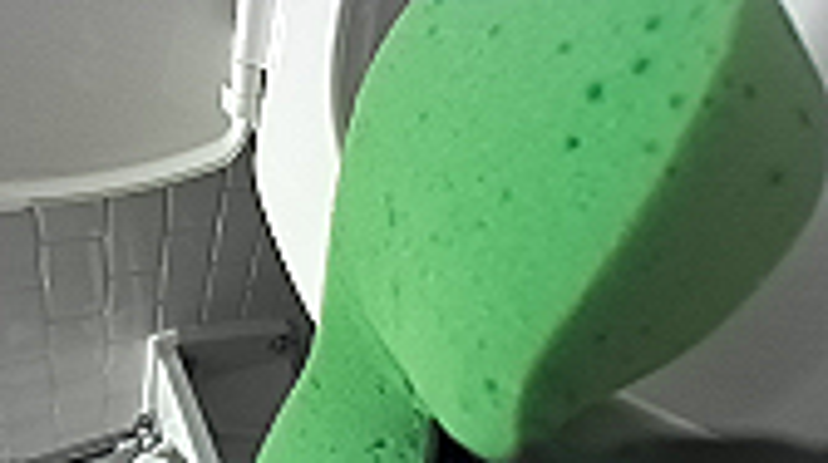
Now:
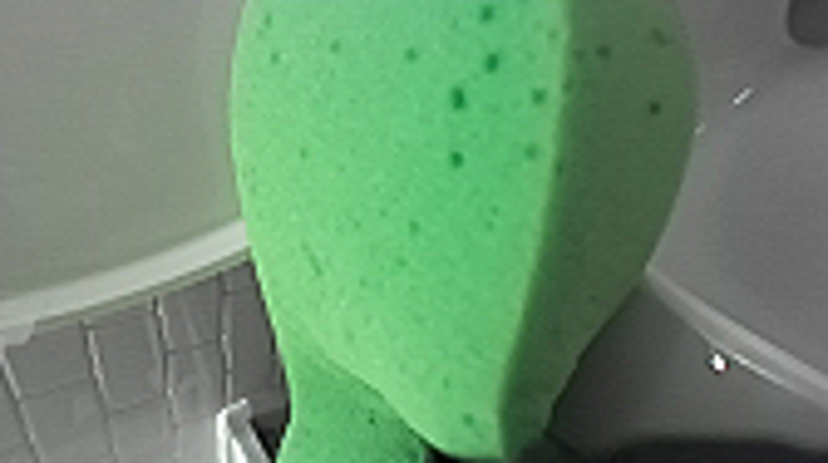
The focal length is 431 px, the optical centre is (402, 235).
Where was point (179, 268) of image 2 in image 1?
[133, 181]
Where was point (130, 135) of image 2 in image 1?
[111, 91]
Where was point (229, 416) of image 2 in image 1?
[158, 341]
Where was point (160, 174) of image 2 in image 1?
[127, 119]
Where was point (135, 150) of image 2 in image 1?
[113, 101]
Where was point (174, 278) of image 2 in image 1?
[129, 187]
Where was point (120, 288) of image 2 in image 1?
[92, 188]
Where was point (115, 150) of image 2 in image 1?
[100, 99]
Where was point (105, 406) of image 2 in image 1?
[48, 312]
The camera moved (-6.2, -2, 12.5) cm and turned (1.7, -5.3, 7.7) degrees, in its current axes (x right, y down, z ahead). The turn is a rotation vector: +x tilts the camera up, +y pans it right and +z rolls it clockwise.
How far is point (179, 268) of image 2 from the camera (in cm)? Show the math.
Same point in image 1: (133, 181)
Lens distortion: small
Without the rotation = (133, 181) rotated by (-1.7, 5.3, -7.7) degrees = (182, 228)
Parallax in y = 228 - 268 = -40 px
Pixels from centre = 228 - 235 = -7 px
Depth = (focal length * move down - pixels from centre * move ahead) / parallax = (431 * (-2) - (-7) * 12.5) / (-40) = (-862 - (-87.5)) / (-40) = -774.5 / (-40) = 19.4 cm
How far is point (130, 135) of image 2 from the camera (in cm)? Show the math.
Same point in image 1: (111, 91)
Lens distortion: small
Without the rotation = (111, 91) rotated by (-1.7, 5.3, -7.7) degrees = (153, 148)
Parallax in x = 153 - 130 = 23 px
Pixels from centre = 153 - 402 = -249 px
Depth = (focal length * move right - pixels from centre * move ahead) / parallax = (431 * (-6.2) - (-249) * 12.5) / 23 = (-2672.2 - (-3112.5)) / 23 = 440.3 / 23 = 19.1 cm
